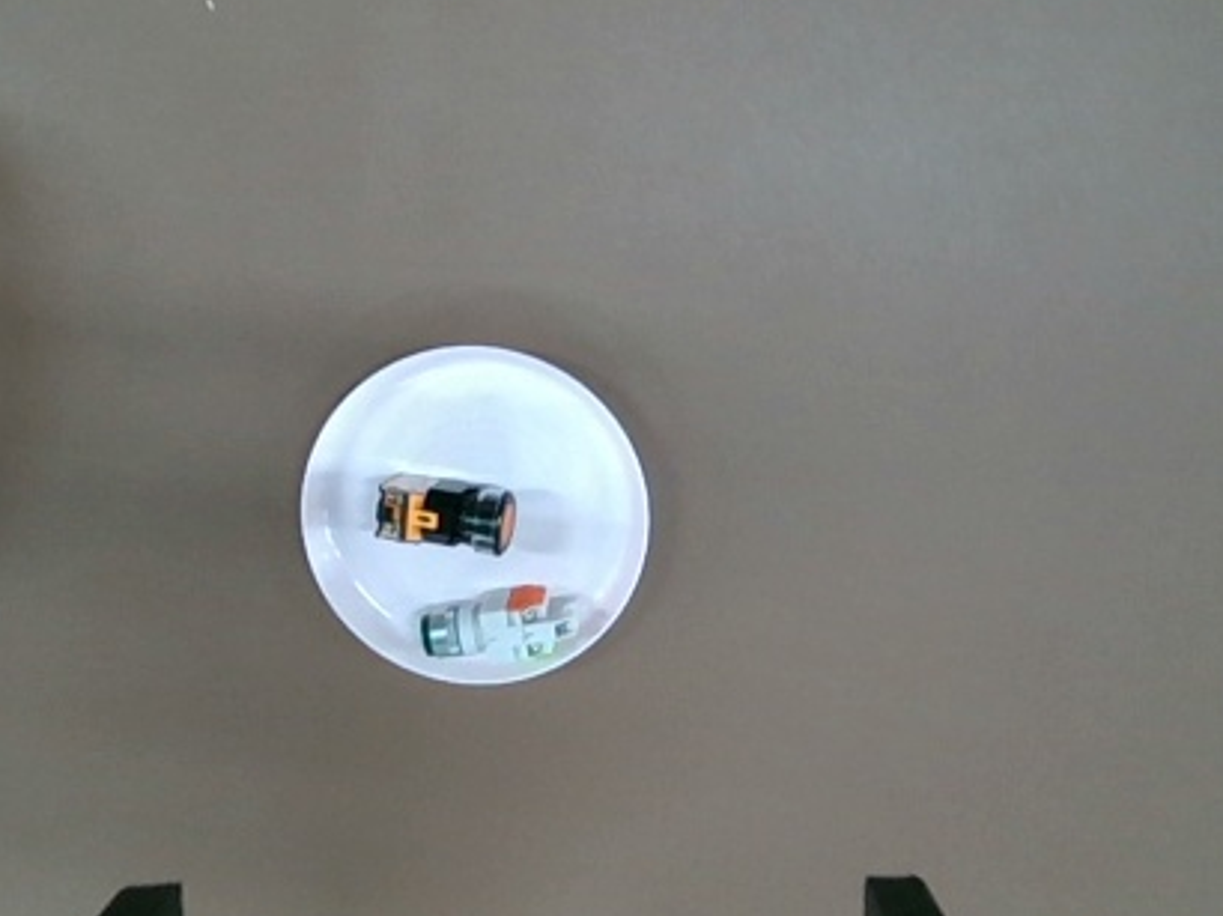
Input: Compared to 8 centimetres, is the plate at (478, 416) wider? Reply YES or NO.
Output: YES.
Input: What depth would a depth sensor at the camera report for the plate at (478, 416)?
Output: 61.2 centimetres.
